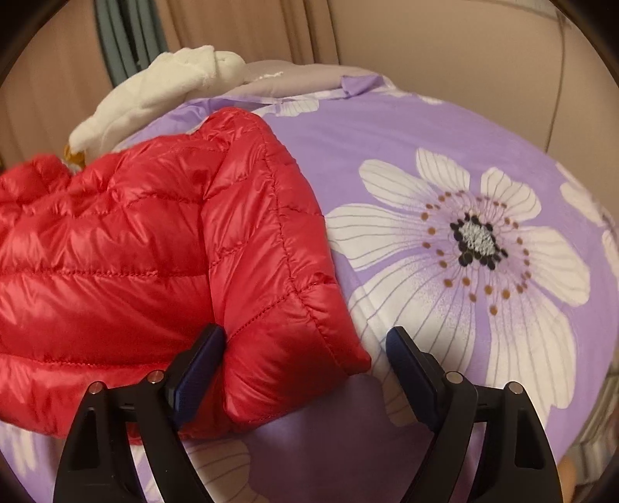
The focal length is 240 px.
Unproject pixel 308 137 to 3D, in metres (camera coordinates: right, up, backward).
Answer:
(-0.002, 0.159, -0.264)

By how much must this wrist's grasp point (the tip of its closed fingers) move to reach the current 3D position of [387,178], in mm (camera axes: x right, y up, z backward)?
(62, 108, -49)

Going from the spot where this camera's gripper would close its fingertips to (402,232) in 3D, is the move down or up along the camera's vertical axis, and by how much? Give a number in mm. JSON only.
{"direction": "up", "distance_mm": 57}

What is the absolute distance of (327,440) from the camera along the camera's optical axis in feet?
0.25

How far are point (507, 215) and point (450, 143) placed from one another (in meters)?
0.13

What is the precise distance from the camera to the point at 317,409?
3.44 inches

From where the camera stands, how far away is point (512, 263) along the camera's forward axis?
4.23 inches

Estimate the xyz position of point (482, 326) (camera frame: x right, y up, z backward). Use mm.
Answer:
(86, -31, -92)

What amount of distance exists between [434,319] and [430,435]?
0.06 metres

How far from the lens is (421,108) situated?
0.30m

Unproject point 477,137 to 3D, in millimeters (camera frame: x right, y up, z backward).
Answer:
(222, 169, -219)

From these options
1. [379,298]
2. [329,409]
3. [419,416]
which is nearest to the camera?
[419,416]

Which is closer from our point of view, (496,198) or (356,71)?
(496,198)

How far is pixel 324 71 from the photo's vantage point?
1.472 feet

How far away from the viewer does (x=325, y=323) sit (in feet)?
0.27

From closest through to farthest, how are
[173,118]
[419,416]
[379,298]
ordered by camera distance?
[419,416]
[379,298]
[173,118]

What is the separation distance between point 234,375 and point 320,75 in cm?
60.5

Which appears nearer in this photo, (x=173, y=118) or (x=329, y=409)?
(x=329, y=409)

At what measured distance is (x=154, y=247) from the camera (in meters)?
0.10

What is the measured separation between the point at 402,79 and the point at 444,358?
1.10 m

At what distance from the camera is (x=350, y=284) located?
123mm

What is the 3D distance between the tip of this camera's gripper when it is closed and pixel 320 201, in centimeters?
9.4

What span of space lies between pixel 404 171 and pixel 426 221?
0.215ft

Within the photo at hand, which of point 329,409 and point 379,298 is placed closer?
point 329,409

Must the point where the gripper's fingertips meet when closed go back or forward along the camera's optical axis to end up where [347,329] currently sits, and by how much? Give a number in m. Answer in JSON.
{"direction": "back", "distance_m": 0.043}

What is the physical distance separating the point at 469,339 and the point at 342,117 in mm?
328

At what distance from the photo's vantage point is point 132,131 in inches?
15.40
